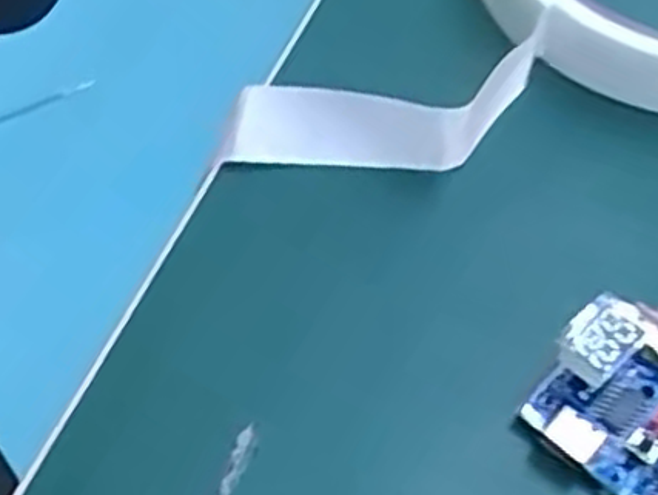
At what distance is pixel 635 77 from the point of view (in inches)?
8.23

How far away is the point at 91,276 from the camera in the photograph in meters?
2.223

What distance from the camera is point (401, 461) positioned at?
174 millimetres

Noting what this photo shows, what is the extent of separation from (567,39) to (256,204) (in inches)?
2.88

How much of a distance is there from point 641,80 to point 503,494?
0.300 feet

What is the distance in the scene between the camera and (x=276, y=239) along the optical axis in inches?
7.68

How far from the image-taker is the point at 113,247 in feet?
7.343

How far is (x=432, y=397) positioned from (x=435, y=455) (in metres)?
0.011

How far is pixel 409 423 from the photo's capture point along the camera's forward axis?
0.178 metres

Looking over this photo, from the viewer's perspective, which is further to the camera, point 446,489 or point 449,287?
point 449,287

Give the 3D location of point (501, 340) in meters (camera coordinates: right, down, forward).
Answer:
(0.032, 0.017, 0.186)

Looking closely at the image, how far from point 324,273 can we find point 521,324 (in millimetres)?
38

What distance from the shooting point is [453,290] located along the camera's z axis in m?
0.192

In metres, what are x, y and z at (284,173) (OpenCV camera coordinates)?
(-0.009, -0.014, 0.199)

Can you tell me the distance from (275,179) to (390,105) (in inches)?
1.04

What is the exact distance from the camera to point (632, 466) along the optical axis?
16.5 centimetres

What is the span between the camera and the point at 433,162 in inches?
7.89

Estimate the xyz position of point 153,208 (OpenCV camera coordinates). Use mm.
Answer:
(-363, -79, 2095)
